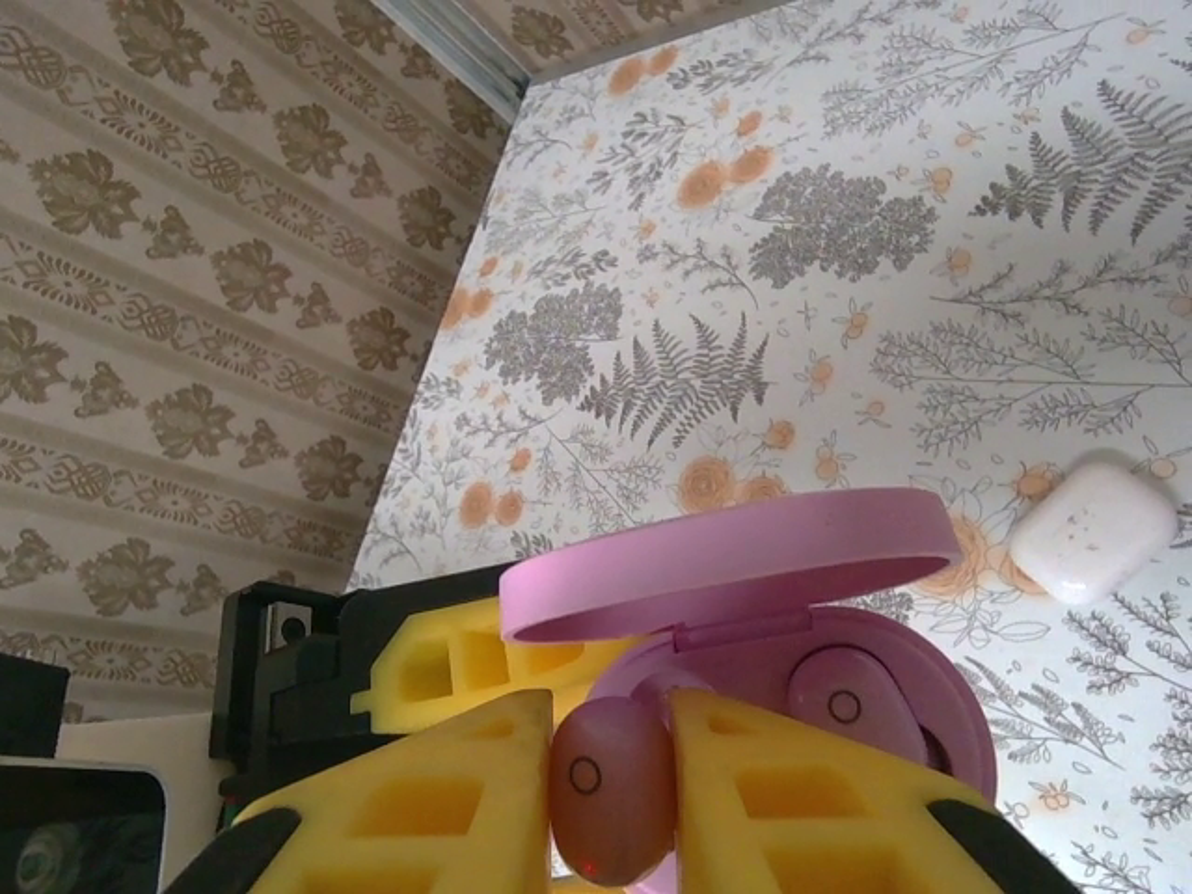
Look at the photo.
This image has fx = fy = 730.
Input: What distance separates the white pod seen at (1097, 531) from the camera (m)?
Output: Estimated at 0.301 m.
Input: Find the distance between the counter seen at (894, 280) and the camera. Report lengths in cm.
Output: I'd estimate 42.1 cm.
